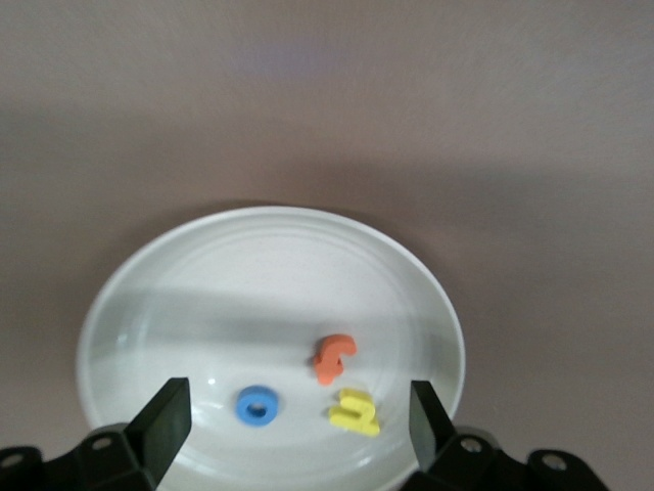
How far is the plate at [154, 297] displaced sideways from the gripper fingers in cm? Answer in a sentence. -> Measured sideways from the fingers, the position of the plate at [154, 297] is 7.8 centimetres to the left.
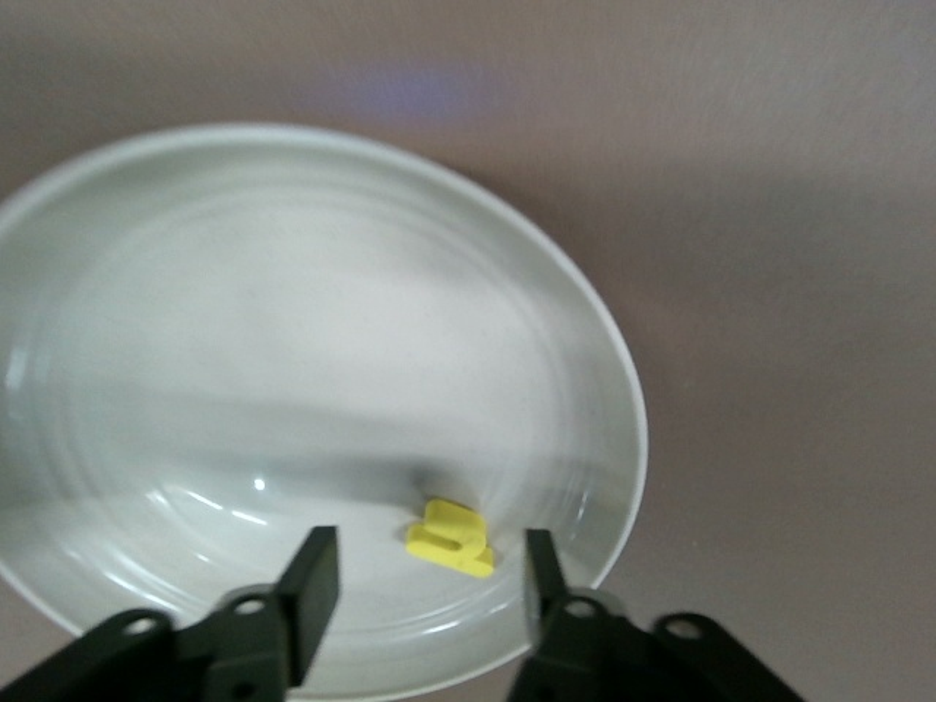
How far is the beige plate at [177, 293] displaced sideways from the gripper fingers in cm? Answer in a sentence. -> Measured sideways from the fingers, the position of the beige plate at [177, 293] is 7.1 centimetres to the left.
